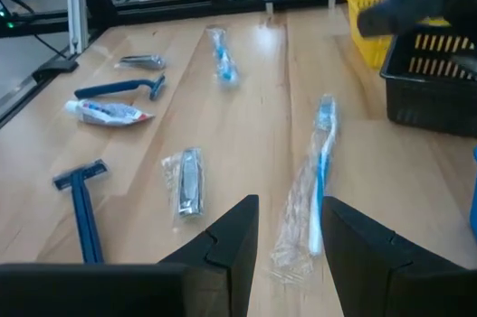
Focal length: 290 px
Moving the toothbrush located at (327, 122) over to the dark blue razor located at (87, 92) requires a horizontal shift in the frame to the left.
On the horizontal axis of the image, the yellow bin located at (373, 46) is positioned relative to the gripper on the right.
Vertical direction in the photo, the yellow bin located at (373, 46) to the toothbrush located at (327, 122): down.
